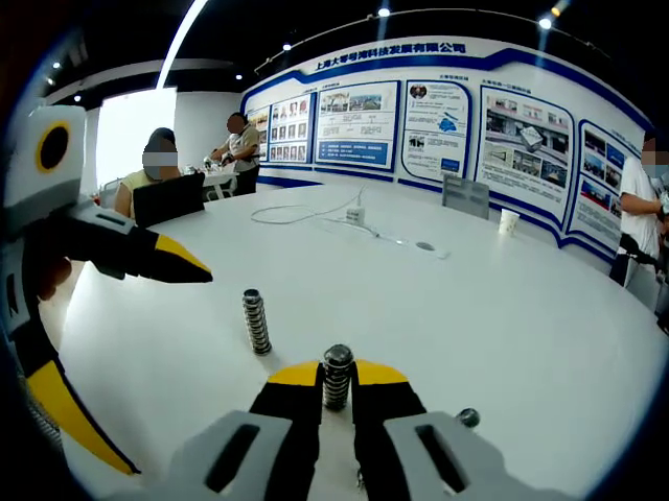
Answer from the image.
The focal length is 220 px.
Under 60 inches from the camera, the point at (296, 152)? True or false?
false
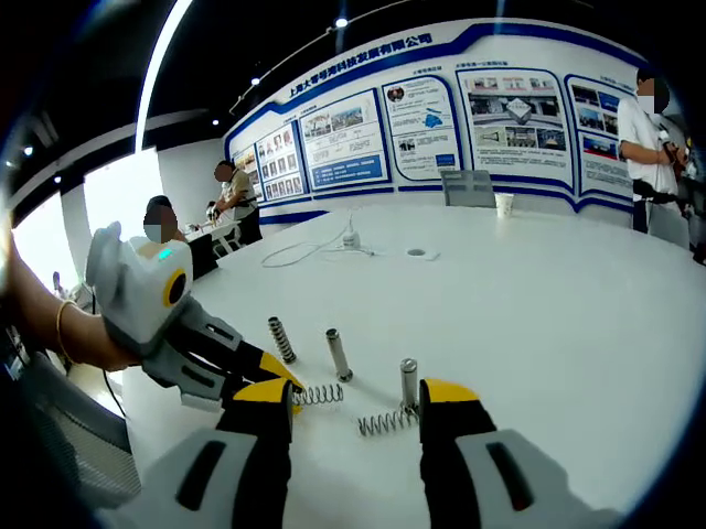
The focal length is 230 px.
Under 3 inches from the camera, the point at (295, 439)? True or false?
false
